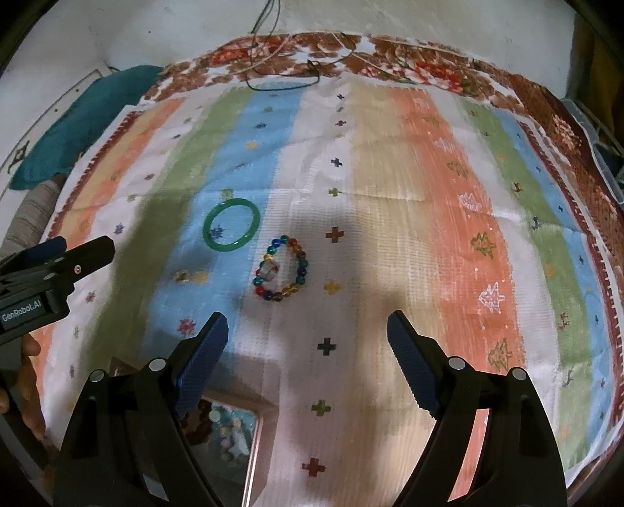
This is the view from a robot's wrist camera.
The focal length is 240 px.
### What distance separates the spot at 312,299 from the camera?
The camera is 0.223 m from the spot at 312,299.

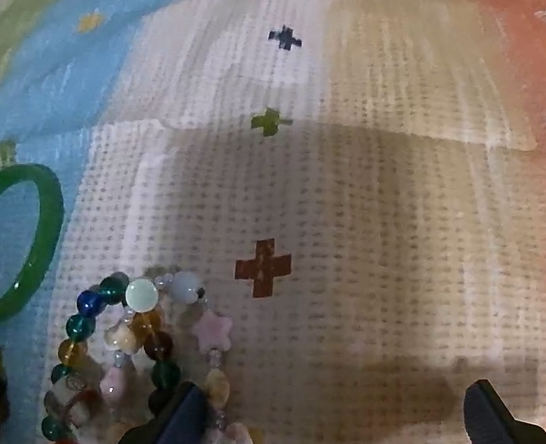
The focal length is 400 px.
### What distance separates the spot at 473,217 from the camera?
The camera is 0.132 m from the spot at 473,217.

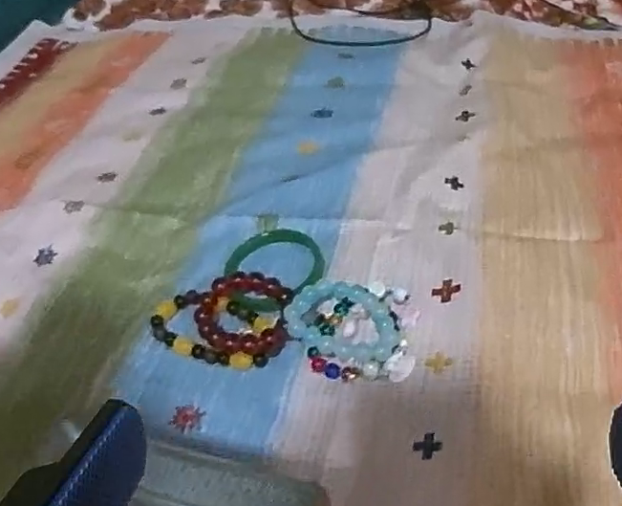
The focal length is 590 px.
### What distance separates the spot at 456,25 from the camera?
The camera is 0.703 m from the spot at 456,25.

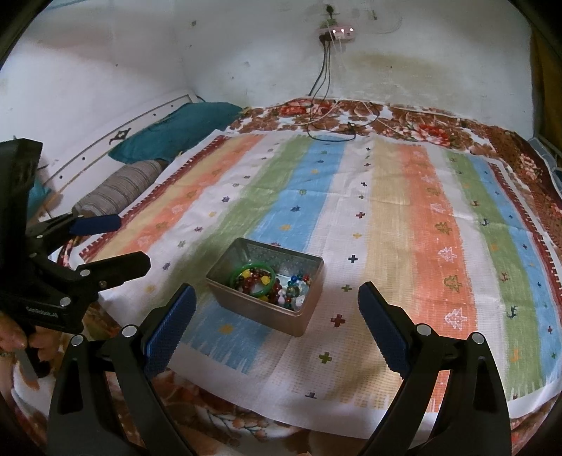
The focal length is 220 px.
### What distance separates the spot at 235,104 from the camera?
The camera is 1.142 m from the spot at 235,104.

